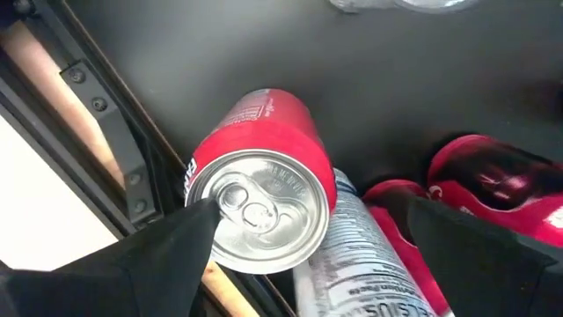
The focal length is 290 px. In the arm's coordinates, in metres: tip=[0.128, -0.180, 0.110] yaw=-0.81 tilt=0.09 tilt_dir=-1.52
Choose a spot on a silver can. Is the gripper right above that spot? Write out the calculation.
Silver can: pixel (365, 263)
Going straight down, the gripper lands at: (310, 210)
Error right in the picture ≈ 0.024 m
Error up in the picture ≈ -0.026 m
Picture right, in the arm's axes = (cos(yaw), sin(yaw)) = (cos(-0.81), sin(-0.81)) = (0.689, -0.724)
Picture up, in the arm's axes = (-sin(yaw), cos(yaw)) = (0.724, 0.689)
Move = error right · picture right + error up · picture up = 0.024 · (0.689, -0.724) + (-0.026) · (0.724, 0.689) = (-0.002, -0.035) m
Target = tip + move = (0.128, -0.180) + (-0.002, -0.035) = (0.126, -0.215) m
Distance to move = √((-0.002)² + (-0.035)²) = 0.035 m
Lined up (within 0.02 m)? 0.035 ≥ 0.02, so no
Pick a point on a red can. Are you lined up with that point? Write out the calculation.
Red can: pixel (259, 198)
Going straight down, the gripper lands at: (310, 210)
Error right in the picture ≈ -0.019 m
Error up in the picture ≈ 0.008 m
Picture right, in the arm's axes = (cos(yaw), sin(yaw)) = (cos(-0.81), sin(-0.81)) = (0.689, -0.724)
Picture up, in the arm's axes = (-sin(yaw), cos(yaw)) = (0.724, 0.689)
Move = error right · picture right + error up · picture up = -0.019 · (0.689, -0.724) + 0.008 · (0.724, 0.689) = (-0.007, 0.019) m
Target = tip + move = (0.128, -0.180) + (-0.007, 0.019) = (0.121, -0.161) m
Distance to move = √((-0.007)² + 0.019²) = 0.02025 m
Lined up (within 0.02 m)? 0.02025 ≥ 0.02, so no
